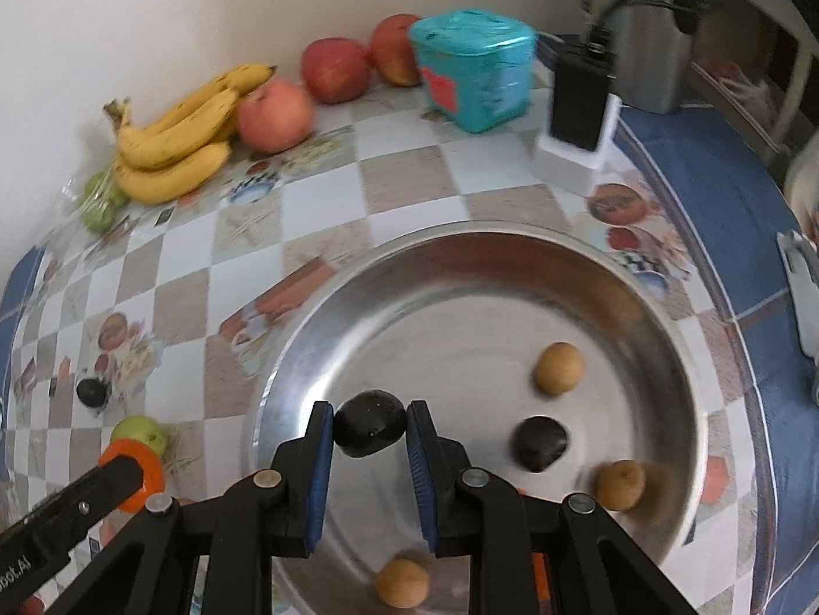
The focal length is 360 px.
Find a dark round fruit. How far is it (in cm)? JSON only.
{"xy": [371, 423], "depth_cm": 11.4}
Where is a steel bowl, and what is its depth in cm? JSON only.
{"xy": [484, 258], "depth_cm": 18.6}
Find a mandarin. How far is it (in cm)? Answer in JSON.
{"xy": [153, 479], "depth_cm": 13.5}
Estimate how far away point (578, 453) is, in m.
0.150
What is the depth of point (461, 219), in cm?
22.1
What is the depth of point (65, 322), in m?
0.319
